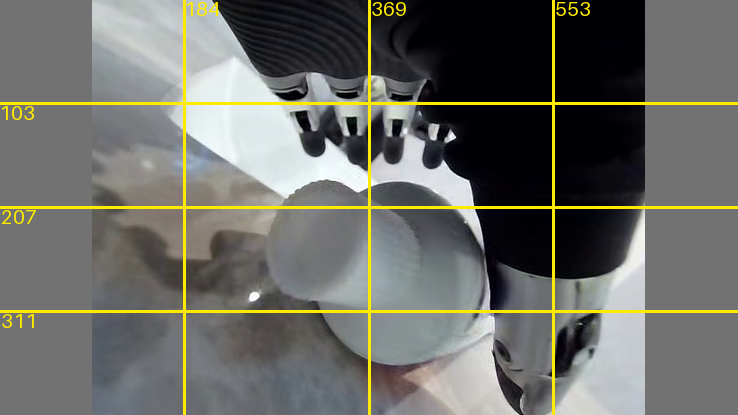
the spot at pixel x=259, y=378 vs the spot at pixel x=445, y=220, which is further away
The spot at pixel x=445, y=220.
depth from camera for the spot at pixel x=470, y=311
6.4 cm.
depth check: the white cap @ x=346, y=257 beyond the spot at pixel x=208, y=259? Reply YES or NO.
NO.
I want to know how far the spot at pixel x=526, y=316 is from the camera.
5.8 cm.
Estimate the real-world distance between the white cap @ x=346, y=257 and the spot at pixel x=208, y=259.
4.5 cm.
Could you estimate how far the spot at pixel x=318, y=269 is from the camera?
5.4 cm.
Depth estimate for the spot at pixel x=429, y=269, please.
6.6 cm.
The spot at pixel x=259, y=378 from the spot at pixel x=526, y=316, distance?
5.6 cm.
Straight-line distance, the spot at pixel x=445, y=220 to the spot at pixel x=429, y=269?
1.4 cm.
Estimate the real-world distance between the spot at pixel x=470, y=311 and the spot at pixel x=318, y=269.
3.8 cm.
